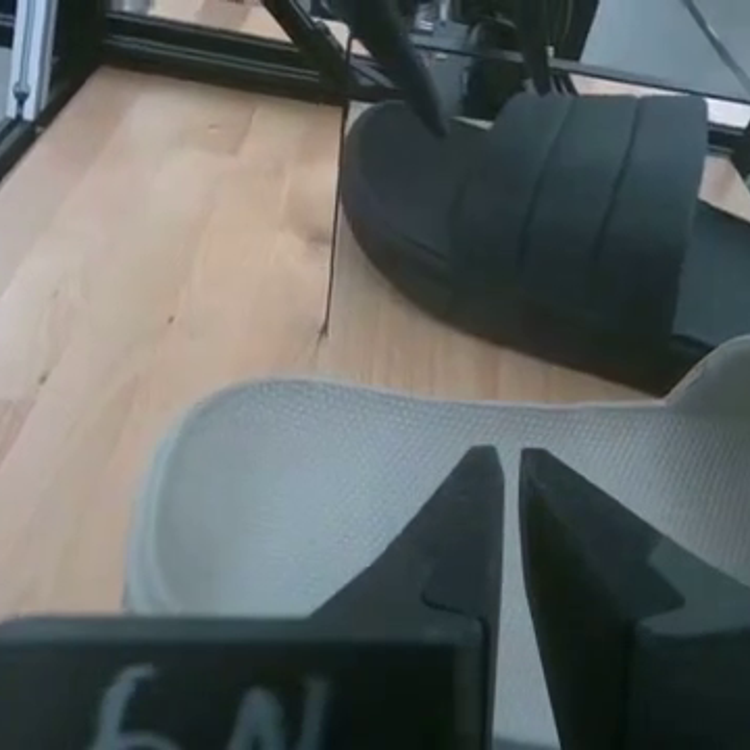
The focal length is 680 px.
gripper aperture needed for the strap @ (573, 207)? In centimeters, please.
Around 6.9 cm, I'd say.

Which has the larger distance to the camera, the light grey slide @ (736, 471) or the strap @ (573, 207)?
The strap, I'd say.

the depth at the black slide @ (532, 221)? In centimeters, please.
20.2 cm from the camera.

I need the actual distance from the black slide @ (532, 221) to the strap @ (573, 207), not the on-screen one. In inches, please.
Looks like 0.5 in.

